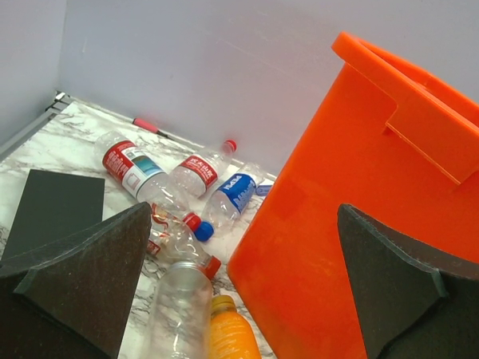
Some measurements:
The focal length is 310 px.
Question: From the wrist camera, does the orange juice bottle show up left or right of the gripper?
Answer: left

